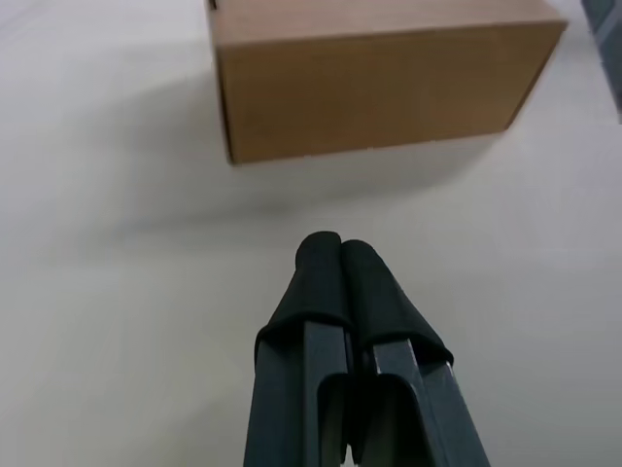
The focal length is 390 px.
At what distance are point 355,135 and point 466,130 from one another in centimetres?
5.8

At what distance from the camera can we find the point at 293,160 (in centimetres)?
18.3

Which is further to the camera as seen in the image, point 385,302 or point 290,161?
point 290,161

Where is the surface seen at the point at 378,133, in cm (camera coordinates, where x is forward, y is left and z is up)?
(18.2, -3.2, 4.8)

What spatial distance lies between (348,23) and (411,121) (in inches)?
2.07

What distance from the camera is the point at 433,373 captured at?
0.203ft

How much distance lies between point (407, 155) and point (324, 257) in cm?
11.9

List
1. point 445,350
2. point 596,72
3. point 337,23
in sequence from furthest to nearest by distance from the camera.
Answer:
point 596,72
point 337,23
point 445,350

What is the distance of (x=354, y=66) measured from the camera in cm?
15.7

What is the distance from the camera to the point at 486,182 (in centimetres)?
17.6

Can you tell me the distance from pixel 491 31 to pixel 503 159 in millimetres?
59

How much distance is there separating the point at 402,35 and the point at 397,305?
126mm

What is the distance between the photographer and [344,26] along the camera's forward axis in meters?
0.152

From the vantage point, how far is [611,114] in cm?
20.7

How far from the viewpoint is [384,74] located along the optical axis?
0.161 m

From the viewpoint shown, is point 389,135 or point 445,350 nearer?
point 445,350

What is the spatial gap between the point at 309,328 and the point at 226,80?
0.404ft

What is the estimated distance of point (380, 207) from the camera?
0.165 metres

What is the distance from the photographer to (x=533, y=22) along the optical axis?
15.6cm

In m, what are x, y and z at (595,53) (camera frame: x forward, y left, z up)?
(0.243, -0.183, 0.117)

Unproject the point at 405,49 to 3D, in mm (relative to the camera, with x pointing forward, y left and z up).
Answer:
(155, -39, 76)

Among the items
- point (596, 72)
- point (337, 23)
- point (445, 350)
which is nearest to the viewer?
point (445, 350)

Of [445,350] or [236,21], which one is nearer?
[445,350]
